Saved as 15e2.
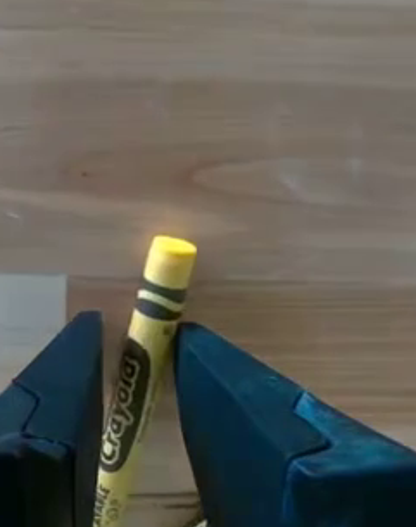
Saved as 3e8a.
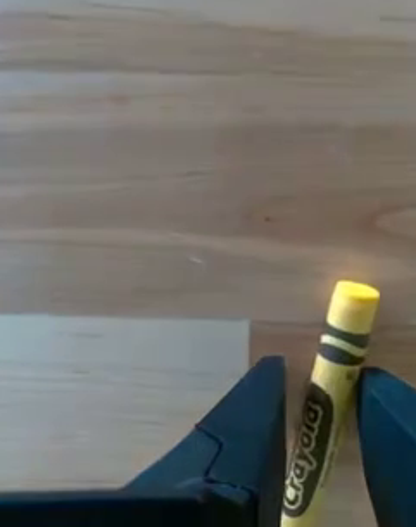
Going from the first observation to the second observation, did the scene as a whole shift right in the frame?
Yes
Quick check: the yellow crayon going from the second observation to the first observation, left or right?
Left
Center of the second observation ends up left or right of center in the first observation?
Left
